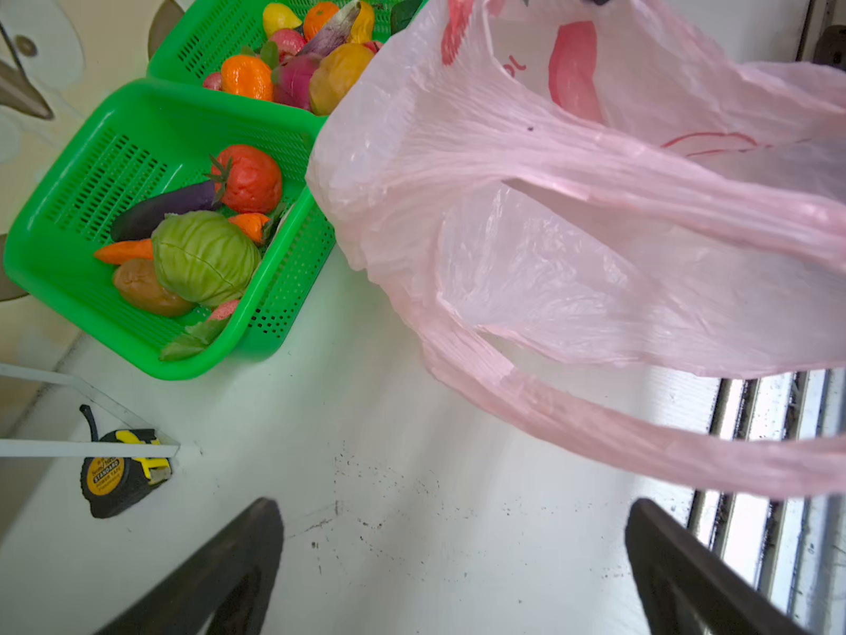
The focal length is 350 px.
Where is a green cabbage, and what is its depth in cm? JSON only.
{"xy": [204, 252], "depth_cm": 33.6}
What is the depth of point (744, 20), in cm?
40.2
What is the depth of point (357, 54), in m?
0.352
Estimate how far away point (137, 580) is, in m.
0.339
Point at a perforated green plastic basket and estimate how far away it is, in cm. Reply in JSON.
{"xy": [144, 144], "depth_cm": 47.7}
